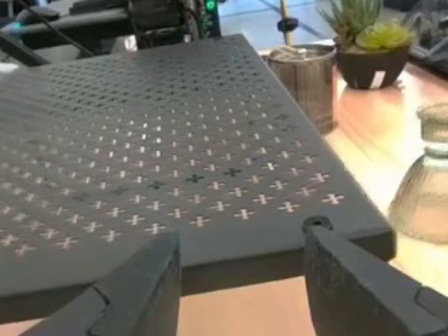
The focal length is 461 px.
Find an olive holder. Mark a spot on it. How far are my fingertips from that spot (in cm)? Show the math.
Where the fingertips would meet: pixel (247, 247), depth: about 10.9 cm
Olive holder: pixel (438, 195), depth: about 34.1 cm
Forward = object depth - fingertip depth = 34.1 - 10.9 = 23.2 cm
Right of the fingertips: about 16.5 cm
Down from the fingertips: about 0.2 cm
Straight-line distance = sqrt(forward^2 + right^2 + down^2) = sqrt(23.2^2 + 16.5^2 + 0.2^2) = 28.5 cm
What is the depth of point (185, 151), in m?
0.215
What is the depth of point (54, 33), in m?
1.238
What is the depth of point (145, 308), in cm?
6.7
